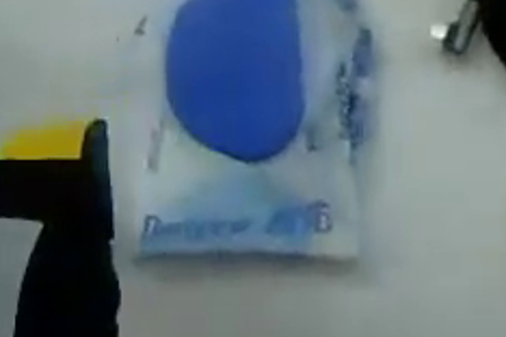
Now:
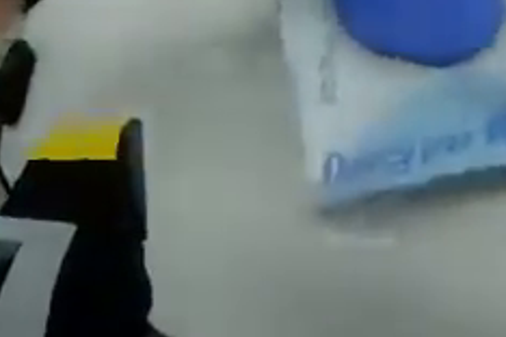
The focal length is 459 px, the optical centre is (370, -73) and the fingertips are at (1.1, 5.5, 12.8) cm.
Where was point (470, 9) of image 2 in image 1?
[270, 118]
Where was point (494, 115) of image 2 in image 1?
[273, 210]
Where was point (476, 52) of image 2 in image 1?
[268, 155]
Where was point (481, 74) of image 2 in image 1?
[268, 174]
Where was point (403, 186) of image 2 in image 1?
[198, 253]
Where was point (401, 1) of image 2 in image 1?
[217, 98]
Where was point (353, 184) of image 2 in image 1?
[161, 244]
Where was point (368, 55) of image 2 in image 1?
[187, 137]
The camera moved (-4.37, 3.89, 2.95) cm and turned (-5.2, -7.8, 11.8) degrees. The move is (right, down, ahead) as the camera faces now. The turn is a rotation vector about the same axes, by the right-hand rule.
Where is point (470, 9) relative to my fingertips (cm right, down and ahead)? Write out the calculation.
Match in image 1: (270, 118)
Lens distortion: too large to triangulate
Depth ≈ 16.2 cm
Right of the camera = (x − centre x) × depth / focal length = (470 − 370) × 16.2 / 459 = 3.5 cm
Down from the camera = (y − centre y) × depth / focal length = (9 − (-73)) × 16.2 / 459 = 2.9 cm
From the fingertips = (right, down, depth) − fingertips = (3.5, 2.9, 16.2) − (1.1, 5.5, 12.8) = (2.4, -2.6, 3.4) cm
Would closing now pinch that exact spot? no
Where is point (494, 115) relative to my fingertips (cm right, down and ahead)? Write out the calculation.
Match in image 1: (273, 210)
Lens distortion: too large to triangulate
Depth ≈ 13.6 cm
Right of the camera ≈ 4.0 cm
Down from the camera ≈ 6.1 cm
From the fingertips = (right, down, depth) − fingertips = (4.0, 6.1, 13.6) − (1.1, 5.5, 12.8) = (2.9, 0.6, 0.8) cm
Would closing now pinch that exact spot? maybe
